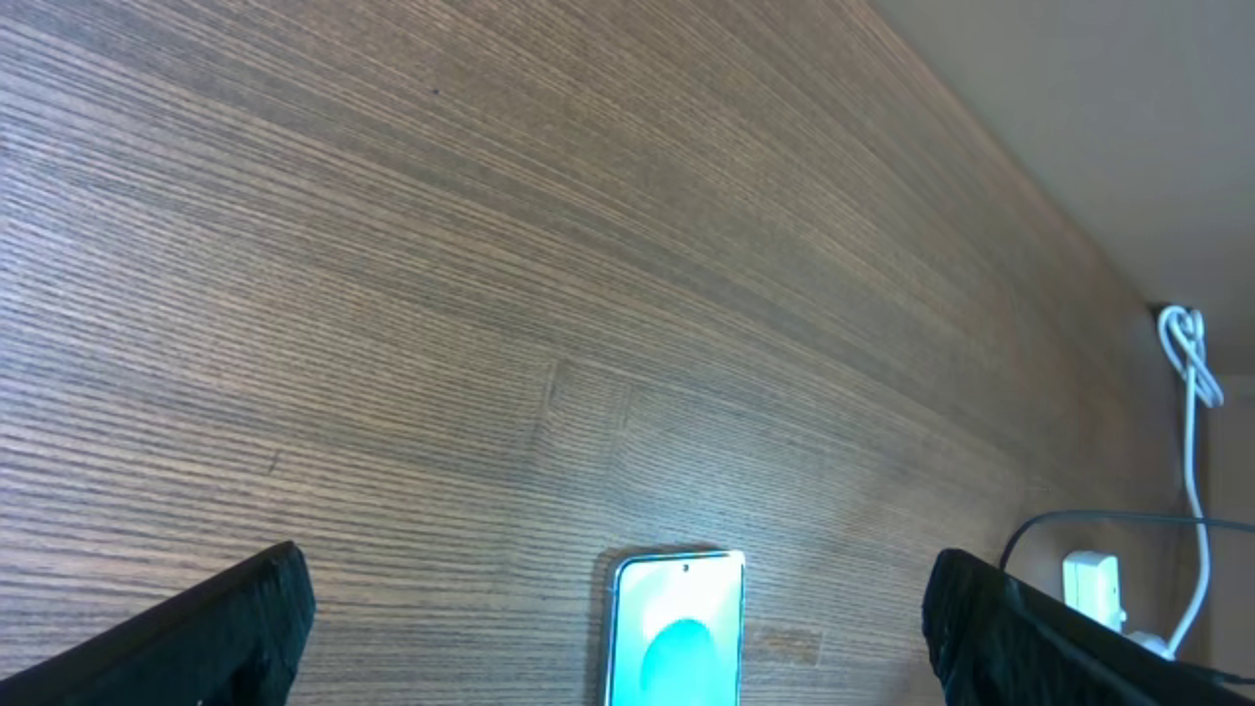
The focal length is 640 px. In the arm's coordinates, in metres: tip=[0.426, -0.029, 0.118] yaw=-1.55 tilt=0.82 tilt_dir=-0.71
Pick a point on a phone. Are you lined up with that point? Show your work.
Phone: pixel (677, 591)
Spot straight below the gripper: (380, 497)
Offset right in the picture ≈ 0.119 m
Offset up in the picture ≈ -0.043 m
Picture right, in the arm's axes = (cos(yaw), sin(yaw)) = (cos(-1.55), sin(-1.55)) = (0.021, -1.000)
Picture up, in the arm's axes = (-sin(yaw), cos(yaw)) = (1.000, 0.021)
Move = offset right × picture right + offset up × picture up = 0.119 × (0.021, -1.000) + (-0.043) × (1.000, 0.021) = (-0.041, -0.120) m
New position = tip + move = (0.426, -0.029) + (-0.041, -0.120) = (0.385, -0.149) m
Length of the move = √((-0.041)² + (-0.120)²) = 0.127 m
Lined up (within 0.02 m)? 0.127 ≥ 0.02, so no
